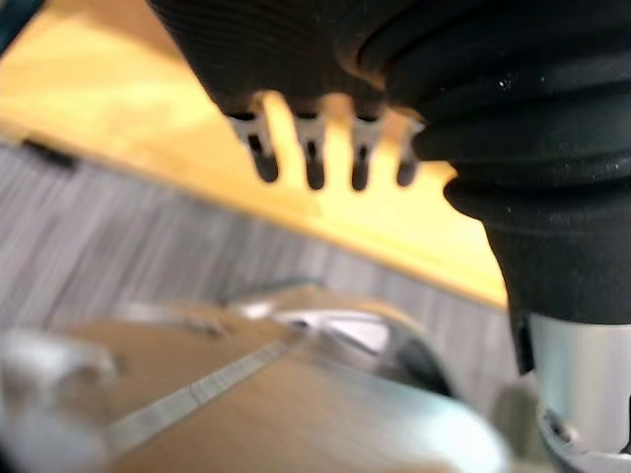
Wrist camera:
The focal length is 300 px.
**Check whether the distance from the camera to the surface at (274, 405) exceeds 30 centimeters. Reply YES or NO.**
NO.

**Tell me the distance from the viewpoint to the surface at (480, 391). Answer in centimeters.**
58.3 centimeters.

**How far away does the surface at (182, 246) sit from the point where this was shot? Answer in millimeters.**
494 millimeters.

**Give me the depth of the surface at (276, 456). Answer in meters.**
0.125 meters.

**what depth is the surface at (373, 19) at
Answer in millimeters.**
59 millimeters.

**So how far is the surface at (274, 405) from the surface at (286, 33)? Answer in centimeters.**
13.2 centimeters.

